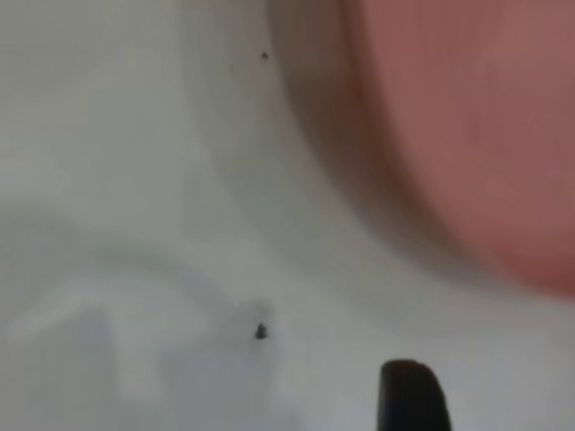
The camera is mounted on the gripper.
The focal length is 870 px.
Question: Depth reading at pixel (86, 19)? I need it in mm. Number only.
Answer: 253

Question: How far are pixel (350, 120) and pixel (204, 233) from each other? I need it in mm. Number only.
Answer: 64

Question: Is the distance from the camera to pixel (204, 233) smaller than the distance from the camera to pixel (497, 331)? Answer yes or no.
Answer: yes

Question: Looking at this photo, what's the depth of pixel (9, 36)? I need it in mm. Number only.
Answer: 243

Question: Would you say pixel (59, 251) lies more than 100 mm from where the camera is? Answer yes or no.
Answer: yes

